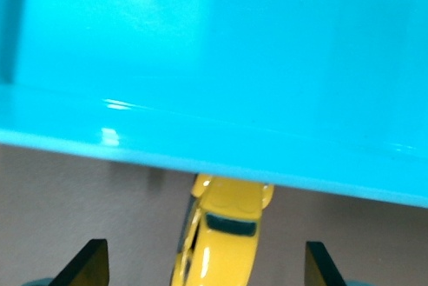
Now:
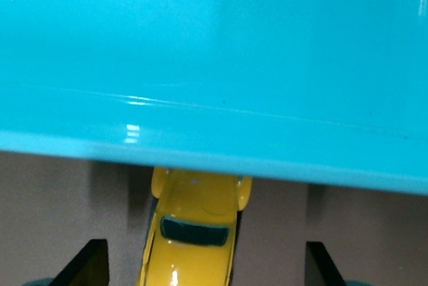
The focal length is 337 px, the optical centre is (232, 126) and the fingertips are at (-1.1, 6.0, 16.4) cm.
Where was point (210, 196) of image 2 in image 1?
[243, 198]
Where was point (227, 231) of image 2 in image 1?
[255, 225]
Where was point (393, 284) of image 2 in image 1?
[375, 275]
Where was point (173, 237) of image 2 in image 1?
[214, 228]
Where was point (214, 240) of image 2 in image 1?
[245, 232]
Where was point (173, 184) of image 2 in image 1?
[214, 187]
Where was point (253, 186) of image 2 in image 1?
[274, 191]
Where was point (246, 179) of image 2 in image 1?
[271, 185]
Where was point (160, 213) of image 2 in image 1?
[203, 209]
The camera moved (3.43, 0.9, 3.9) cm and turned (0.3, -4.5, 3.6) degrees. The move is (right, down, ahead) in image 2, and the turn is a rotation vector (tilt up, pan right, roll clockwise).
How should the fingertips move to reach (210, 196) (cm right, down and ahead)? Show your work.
Same point in image 1: (243, 198)
Lens distortion: small
With the camera's turn undone = (243, 198) rotated by (-0.3, 4.5, -3.6) degrees = (274, 199)
Disparity in x = 274 − 210 = 64 px
Pixels from centre = 274 − 232 = 42 px
Depth = (focal length × move right − pixels from centre × move ahead) ÷ disparity = (337 × 3.43 − 42 × 3.9) ÷ 64 = (1155.91 − 163.8) ÷ 64 = 992.11 ÷ 64 = 15.5 cm
Right of the camera = (x − centre x) × depth ÷ focal length = (210 − 232) × 15.5 ÷ 337 = -1.0 cm
Down from the camera = (y − centre y) × depth ÷ focal length = (196 − 126) × 15.5 ÷ 337 = 3.2 cm
From the fingertips = (right, down, depth) − fingertips = (-1.0, 3.2, 15.5) − (-1.1, 6.0, 16.4) = (0.1, -2.8, -0.9) cm
Would closing now pinch that exact spot? no
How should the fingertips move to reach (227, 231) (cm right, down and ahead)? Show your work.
Same point in image 1: (255, 225)
Lens distortion: small
With the camera's turn undone = (255, 225) rotated by (-0.3, 4.5, -3.6) degrees = (288, 225)
Disparity in x = 288 − 227 = 61 px
Pixels from centre = 288 − 232 = 56 px
Depth = (focal length × move right − pixels from centre × move ahead) ÷ disparity = (337 × 3.43 − 56 × 3.9) ÷ 61 = (1155.91 − 218.4) ÷ 61 = 937.51 ÷ 61 = 15.4 cm
Right of the camera = (x − centre x) × depth ÷ focal length = (227 − 232) × 15.4 ÷ 337 = -0.2 cm
Down from the camera = (y − centre y) × depth ÷ focal length = (231 − 126) × 15.4 ÷ 337 = 4.8 cm
From the fingertips = (right, down, depth) − fingertips = (-0.2, 4.8, 15.4) − (-1.1, 6.0, 16.4) = (0.9, -1.2, -1.0) cm
Would closing now pinch that exact spot? maybe
